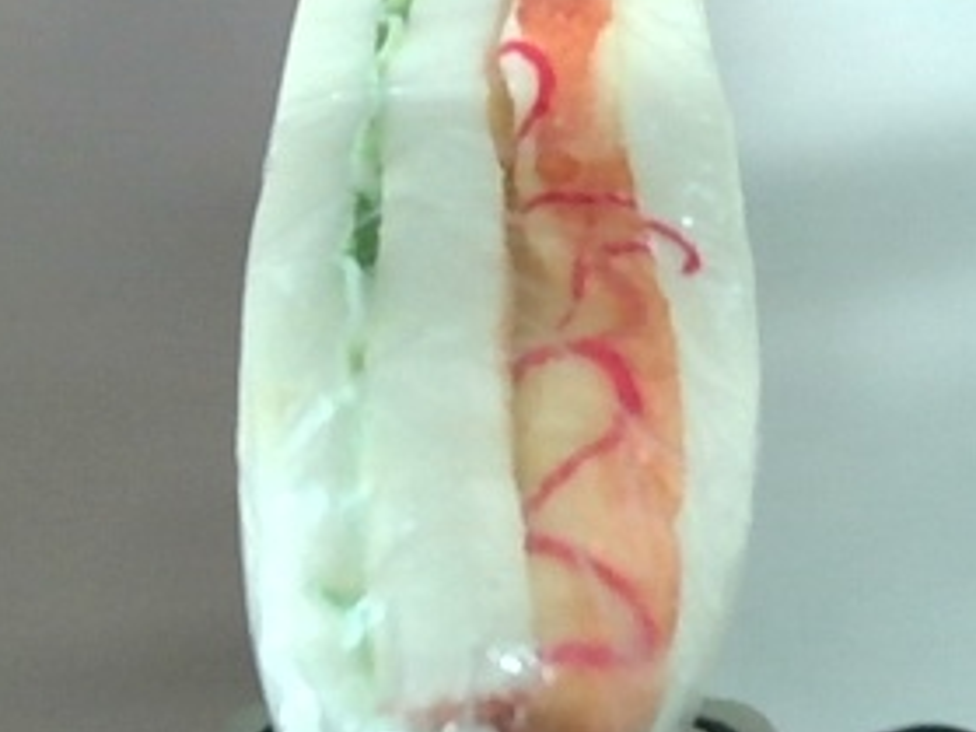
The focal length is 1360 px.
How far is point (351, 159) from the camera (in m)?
0.140
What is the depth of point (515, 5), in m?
0.154
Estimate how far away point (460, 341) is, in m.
0.123
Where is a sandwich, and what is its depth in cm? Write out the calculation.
Location: (501, 397)
Edge pixels: (239, 409), (757, 409)
Span in the image = 757 - 239 = 518 px
True span ≈ 4.9 cm
Depth = focal length * true span / span in the image = 1360 * 4.9 / 518 = 12.9 cm
